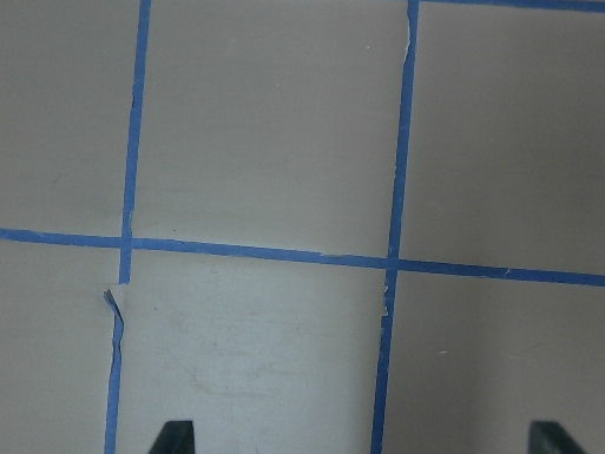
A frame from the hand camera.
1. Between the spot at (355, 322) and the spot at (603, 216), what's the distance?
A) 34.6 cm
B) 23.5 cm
B
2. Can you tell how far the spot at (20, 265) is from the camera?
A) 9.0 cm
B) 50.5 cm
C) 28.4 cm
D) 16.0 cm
B
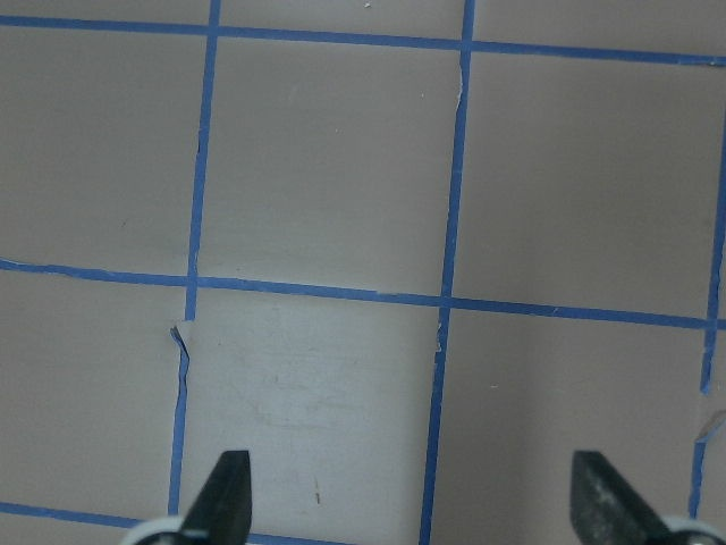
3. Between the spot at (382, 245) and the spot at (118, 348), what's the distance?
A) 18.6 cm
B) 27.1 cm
B
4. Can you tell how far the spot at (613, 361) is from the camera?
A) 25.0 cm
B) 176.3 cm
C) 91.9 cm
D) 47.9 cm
D
